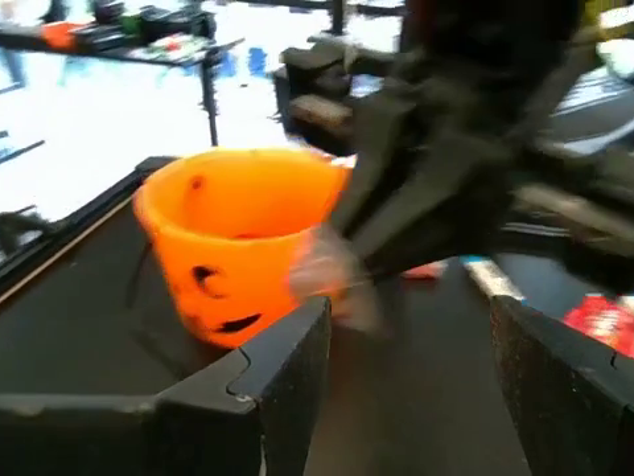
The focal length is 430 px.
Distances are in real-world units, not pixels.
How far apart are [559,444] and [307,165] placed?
0.374 m

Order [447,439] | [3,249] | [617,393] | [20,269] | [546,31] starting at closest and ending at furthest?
1. [617,393]
2. [546,31]
3. [447,439]
4. [20,269]
5. [3,249]

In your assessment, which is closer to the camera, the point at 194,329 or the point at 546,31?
the point at 546,31

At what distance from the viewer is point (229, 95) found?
3.462 meters

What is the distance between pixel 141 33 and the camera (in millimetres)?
1938

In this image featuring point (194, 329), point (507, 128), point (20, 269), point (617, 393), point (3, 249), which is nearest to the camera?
point (617, 393)

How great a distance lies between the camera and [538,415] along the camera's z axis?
0.073 m

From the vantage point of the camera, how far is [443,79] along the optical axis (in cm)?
16.9

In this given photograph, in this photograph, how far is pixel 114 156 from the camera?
278.5 centimetres

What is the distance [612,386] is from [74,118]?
3.838 metres

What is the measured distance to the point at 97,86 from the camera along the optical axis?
3.568 meters

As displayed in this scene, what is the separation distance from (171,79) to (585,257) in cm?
374.3

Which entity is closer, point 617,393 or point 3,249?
point 617,393

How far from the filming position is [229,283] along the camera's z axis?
315mm

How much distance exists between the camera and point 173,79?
3.462 meters

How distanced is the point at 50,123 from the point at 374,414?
11.757 feet

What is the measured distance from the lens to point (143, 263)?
0.488 meters

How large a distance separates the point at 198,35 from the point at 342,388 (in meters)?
2.007

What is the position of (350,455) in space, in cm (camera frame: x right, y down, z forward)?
(2.5, 15.8, 30.7)

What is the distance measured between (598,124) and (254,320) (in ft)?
2.498

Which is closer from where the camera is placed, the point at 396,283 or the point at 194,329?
the point at 194,329

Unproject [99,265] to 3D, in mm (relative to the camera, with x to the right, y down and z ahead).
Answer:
(-236, 30, 489)

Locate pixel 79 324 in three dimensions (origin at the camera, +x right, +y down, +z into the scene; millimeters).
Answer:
(-217, 80, 412)
